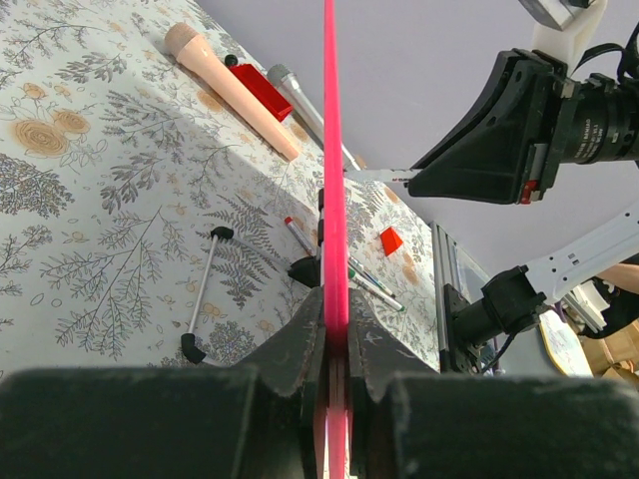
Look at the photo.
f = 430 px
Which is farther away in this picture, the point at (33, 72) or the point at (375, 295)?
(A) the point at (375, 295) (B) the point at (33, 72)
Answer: (A) the point at (375, 295)
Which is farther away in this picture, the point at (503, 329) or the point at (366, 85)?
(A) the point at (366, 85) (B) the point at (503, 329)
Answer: (A) the point at (366, 85)
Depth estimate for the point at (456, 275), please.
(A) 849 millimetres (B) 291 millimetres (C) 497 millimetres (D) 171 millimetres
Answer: (A) 849 millimetres
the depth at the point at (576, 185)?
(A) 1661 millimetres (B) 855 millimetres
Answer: (B) 855 millimetres
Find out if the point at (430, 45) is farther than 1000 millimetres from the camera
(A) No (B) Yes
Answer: (A) No
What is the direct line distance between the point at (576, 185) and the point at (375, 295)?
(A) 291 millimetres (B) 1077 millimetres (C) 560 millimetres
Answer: (C) 560 millimetres
